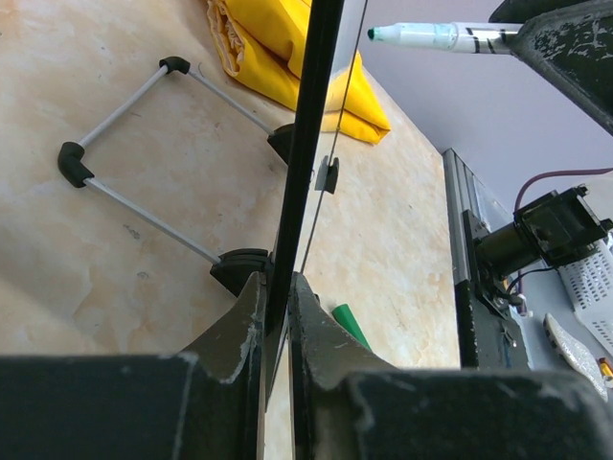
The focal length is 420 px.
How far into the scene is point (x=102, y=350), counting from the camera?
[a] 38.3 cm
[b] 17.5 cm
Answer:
b
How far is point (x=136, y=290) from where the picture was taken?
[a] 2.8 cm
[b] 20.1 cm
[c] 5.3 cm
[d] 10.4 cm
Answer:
b
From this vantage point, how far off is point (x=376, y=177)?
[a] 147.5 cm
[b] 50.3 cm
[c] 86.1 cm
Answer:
b
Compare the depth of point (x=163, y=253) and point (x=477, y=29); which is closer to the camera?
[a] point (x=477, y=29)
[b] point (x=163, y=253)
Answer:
a
